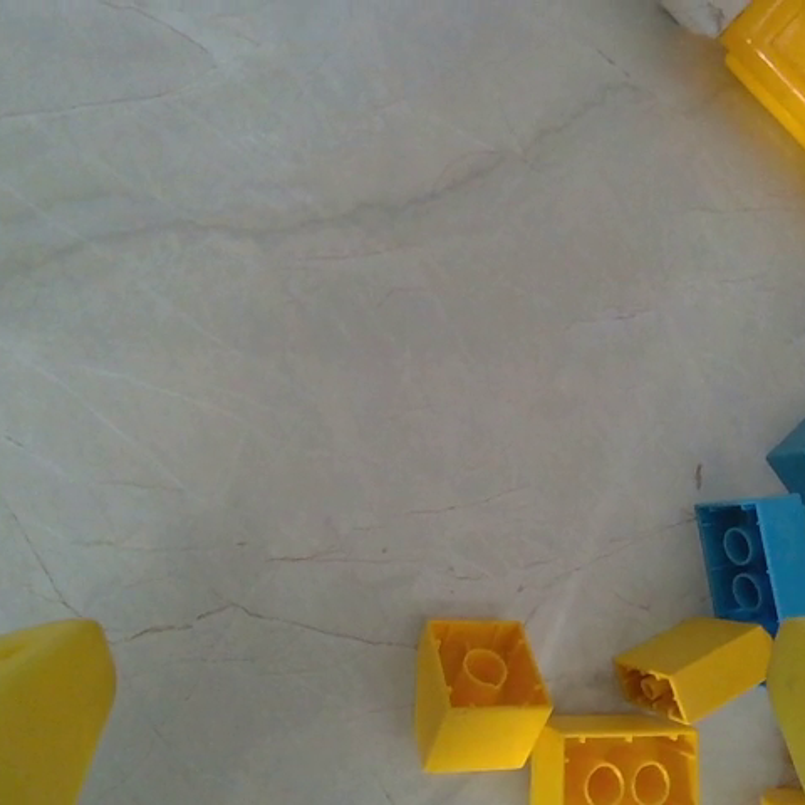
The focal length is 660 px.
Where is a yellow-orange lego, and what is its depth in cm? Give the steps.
Position in the image: (591, 758)
Edges: (534, 759), (696, 759)
Size in pixels = 696 − 534 = 162 px
Real size ≈ 5.1 cm
Depth = focal length × real size ÷ size in pixels = 660 × 5.1 ÷ 162 = 20.8 cm
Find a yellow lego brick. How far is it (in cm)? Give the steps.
Position in the image: (483, 705)
Edges: (416, 696), (547, 696)
Size in pixels = 547 − 416 = 131 px
Real size ≈ 3.9 cm
Depth = focal length × real size ÷ size in pixels = 660 × 3.9 ÷ 131 = 19.6 cm
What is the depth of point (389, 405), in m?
0.218
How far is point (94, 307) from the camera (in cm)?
19.6
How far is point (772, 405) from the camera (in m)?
0.267
